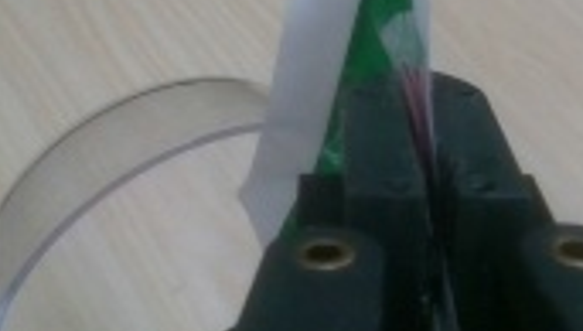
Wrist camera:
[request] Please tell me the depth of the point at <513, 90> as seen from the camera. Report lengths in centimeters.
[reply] The depth is 36.5 centimeters.
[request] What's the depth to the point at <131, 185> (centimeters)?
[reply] It's roughly 32.4 centimeters from the lens.
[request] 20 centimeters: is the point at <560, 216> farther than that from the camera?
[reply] yes
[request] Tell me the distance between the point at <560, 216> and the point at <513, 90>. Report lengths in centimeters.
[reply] Approximately 7.2 centimeters.
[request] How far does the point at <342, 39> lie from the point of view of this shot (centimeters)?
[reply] Looks like 12.7 centimeters.
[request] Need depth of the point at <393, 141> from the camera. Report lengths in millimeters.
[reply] That's 90 millimeters.
